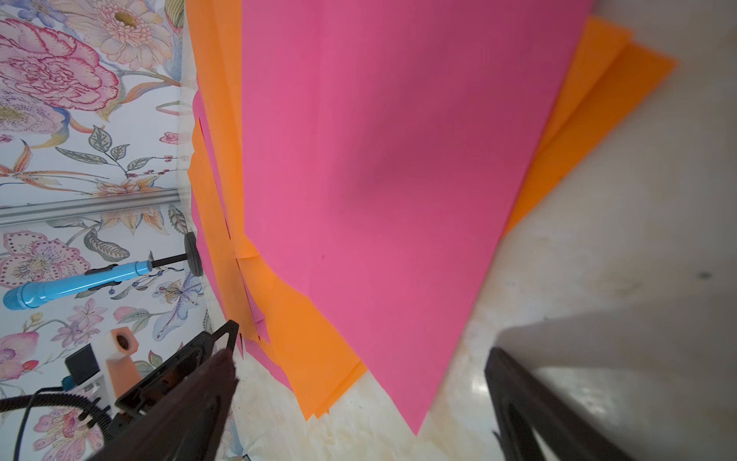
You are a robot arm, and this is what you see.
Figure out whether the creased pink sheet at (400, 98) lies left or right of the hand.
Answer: right
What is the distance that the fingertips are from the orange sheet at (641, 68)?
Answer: 110 millimetres
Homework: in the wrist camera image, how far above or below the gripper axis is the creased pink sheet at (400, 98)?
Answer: up by 83 millimetres
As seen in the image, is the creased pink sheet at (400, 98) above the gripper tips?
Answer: yes
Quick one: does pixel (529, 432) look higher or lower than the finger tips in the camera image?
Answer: lower
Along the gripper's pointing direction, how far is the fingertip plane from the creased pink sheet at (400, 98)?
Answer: 47 millimetres
